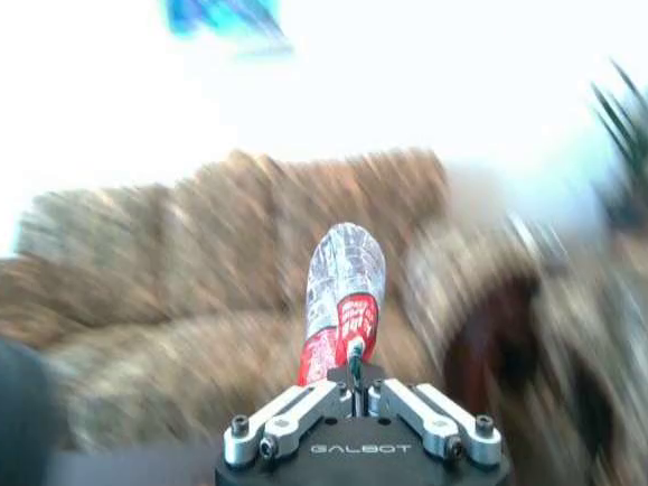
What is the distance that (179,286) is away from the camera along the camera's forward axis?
1171 mm

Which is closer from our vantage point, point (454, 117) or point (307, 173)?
point (307, 173)

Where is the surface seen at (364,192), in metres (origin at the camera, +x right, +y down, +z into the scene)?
(0.126, -0.121, 1.158)

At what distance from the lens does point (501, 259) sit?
78.4 cm

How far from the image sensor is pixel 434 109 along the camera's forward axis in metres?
1.304

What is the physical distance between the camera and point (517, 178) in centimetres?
135.8

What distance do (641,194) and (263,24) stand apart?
1.363 metres

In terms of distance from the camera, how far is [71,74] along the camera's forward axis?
4.341ft

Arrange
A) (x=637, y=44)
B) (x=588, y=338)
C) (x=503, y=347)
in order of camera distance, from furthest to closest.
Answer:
(x=637, y=44)
(x=503, y=347)
(x=588, y=338)

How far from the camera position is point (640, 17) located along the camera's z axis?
4.143ft

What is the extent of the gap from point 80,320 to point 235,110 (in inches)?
28.74

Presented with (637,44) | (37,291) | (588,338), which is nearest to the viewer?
(588,338)

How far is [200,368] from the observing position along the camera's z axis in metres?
0.843

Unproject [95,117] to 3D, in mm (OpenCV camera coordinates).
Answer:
(-833, -343, 1337)

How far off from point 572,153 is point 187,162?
142.1 centimetres

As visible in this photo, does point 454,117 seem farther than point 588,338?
Yes

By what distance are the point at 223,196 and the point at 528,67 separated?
111.7 cm

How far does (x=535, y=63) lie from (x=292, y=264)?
3.321ft

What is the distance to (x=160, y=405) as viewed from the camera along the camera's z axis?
789 millimetres

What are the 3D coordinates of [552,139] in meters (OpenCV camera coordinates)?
(0.843, -0.287, 1.333)

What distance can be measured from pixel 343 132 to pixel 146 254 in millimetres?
737

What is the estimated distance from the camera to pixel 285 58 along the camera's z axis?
1291mm

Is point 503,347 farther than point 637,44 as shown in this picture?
No
